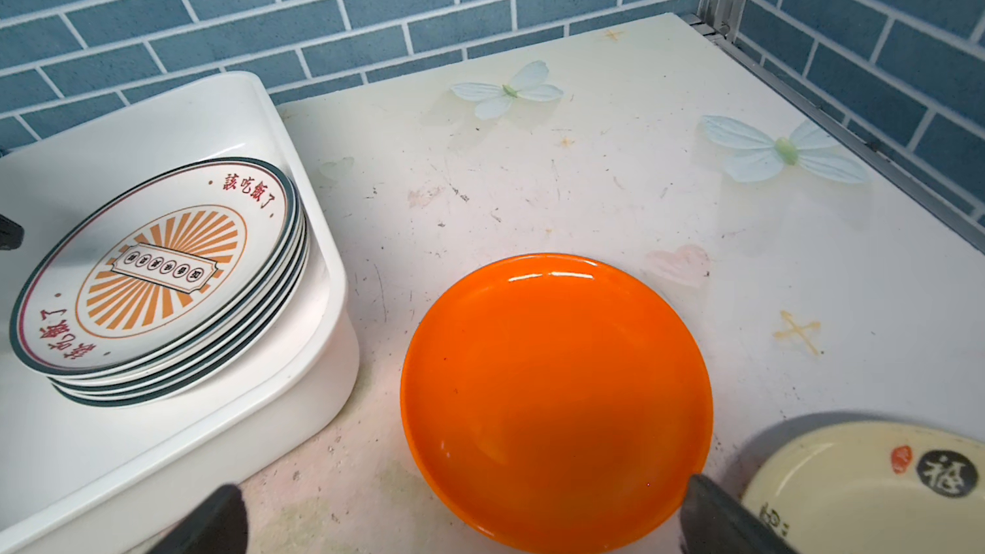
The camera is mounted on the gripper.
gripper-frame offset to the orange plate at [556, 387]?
right 0.055 m, then down 0.079 m, then forward 0.117 m

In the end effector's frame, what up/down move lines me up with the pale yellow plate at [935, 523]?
down 0.081 m

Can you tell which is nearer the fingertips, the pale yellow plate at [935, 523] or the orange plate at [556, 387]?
orange plate

